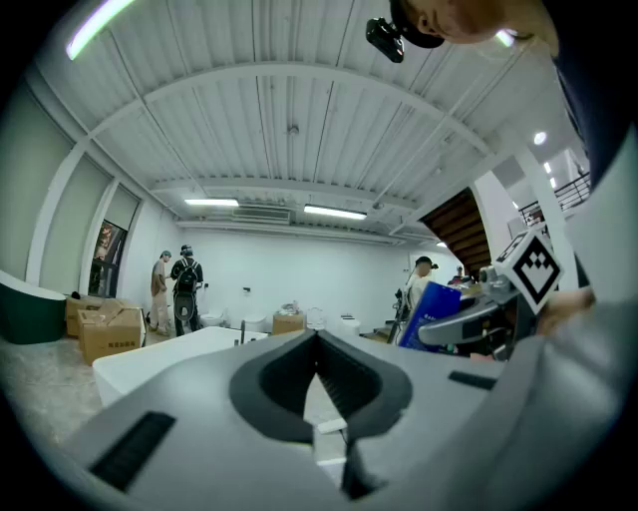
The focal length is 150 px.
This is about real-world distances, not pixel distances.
the spot at (405, 224) / the spot at (258, 227) distance: 3.33 m.
camera-to-spot at (209, 271) distance: 3.33 m.
the spot at (191, 232) depth: 3.48 m.
direct distance the spot at (334, 172)–the spot at (184, 241): 4.22 m.
the spot at (191, 232)–the spot at (452, 234) distance: 6.69 m.
depth at the spot at (405, 224): 3.04 m.
